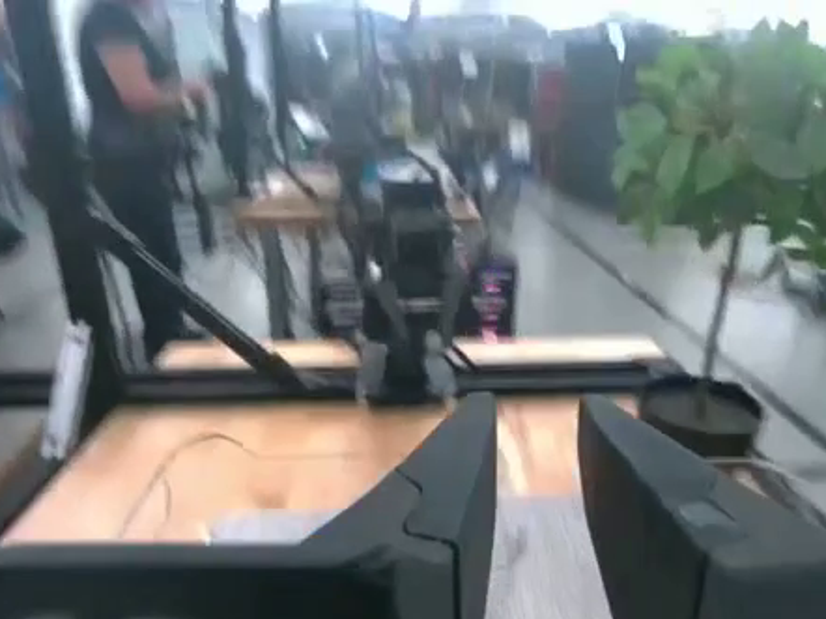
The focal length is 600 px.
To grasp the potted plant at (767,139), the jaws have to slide right.
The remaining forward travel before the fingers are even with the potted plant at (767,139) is 30.5 cm.
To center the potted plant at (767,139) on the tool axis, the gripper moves 17.7 cm to the right and 4.1 cm up.
